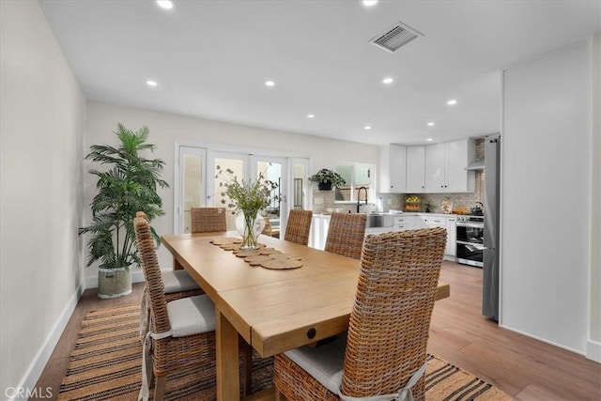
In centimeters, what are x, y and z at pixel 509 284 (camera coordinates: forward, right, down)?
(259, 186, 74)

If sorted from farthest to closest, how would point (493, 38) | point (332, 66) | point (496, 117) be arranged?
point (496, 117), point (332, 66), point (493, 38)

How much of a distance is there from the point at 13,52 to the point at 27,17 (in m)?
0.34

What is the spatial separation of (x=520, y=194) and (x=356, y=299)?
2383 millimetres

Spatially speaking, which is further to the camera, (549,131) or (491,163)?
(491,163)

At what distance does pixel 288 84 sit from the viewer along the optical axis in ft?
10.2

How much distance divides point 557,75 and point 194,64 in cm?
303

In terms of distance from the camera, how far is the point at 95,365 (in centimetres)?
198

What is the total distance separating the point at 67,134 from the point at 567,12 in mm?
4011

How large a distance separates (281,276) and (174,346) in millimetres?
611

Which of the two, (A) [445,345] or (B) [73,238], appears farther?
(B) [73,238]

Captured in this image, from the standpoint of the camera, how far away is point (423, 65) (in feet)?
8.62

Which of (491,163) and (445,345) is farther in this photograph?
(491,163)

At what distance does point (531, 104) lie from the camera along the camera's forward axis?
2.45m

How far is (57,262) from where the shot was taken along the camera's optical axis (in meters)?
2.44

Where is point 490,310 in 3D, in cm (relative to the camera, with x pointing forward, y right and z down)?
(281, 184, 106)

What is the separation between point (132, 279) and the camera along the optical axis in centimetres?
393

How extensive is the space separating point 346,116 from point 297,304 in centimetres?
368

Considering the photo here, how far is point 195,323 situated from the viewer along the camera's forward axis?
4.73ft

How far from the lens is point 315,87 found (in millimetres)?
3186

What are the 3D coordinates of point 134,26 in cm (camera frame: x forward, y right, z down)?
(207, -118, -124)

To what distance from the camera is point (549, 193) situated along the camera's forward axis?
2.34 metres

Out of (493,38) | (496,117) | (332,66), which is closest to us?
(493,38)
